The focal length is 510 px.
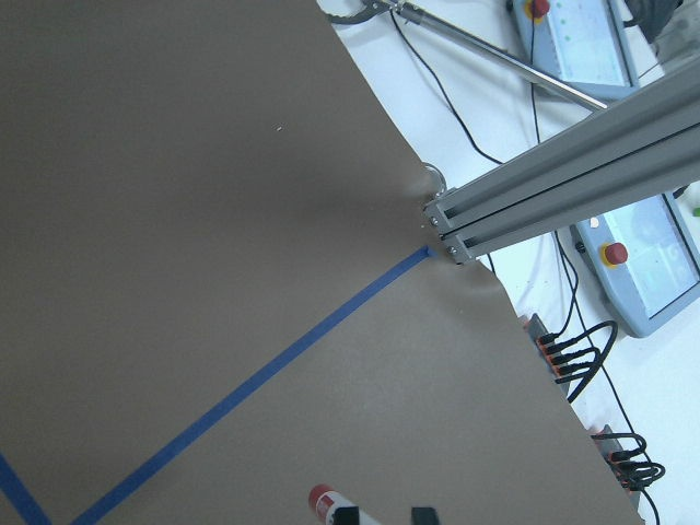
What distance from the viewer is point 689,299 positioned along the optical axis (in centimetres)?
76.2

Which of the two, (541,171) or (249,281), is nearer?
(541,171)

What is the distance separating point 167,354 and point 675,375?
2.449 ft

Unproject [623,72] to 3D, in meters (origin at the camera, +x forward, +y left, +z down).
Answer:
(0.819, -0.443, -0.311)

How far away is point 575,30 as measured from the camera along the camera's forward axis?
78.7 centimetres

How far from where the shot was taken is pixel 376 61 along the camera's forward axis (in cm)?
64.1

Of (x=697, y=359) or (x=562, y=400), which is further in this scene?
(x=697, y=359)

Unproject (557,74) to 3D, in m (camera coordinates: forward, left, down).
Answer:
(0.745, -0.305, -0.279)

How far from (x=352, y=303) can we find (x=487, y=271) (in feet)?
0.497

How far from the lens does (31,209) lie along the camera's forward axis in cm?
34.4

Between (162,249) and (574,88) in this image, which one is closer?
(162,249)

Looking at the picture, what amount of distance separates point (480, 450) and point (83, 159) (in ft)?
1.327

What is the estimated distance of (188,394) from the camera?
0.362 metres

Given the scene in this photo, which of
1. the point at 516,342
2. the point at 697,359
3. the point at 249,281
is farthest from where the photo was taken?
the point at 697,359

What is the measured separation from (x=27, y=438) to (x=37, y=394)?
2.7 centimetres

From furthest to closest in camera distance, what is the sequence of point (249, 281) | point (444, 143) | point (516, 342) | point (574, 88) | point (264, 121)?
point (574, 88), point (444, 143), point (516, 342), point (264, 121), point (249, 281)

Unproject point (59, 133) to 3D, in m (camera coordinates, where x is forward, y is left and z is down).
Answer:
(0.362, 0.208, -0.093)

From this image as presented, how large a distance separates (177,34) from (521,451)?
47.7 cm

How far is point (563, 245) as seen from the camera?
717 mm

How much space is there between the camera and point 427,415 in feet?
1.448

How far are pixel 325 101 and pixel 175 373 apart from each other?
27.0cm

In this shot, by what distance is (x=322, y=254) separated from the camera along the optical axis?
0.431m

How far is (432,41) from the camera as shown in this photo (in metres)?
0.691
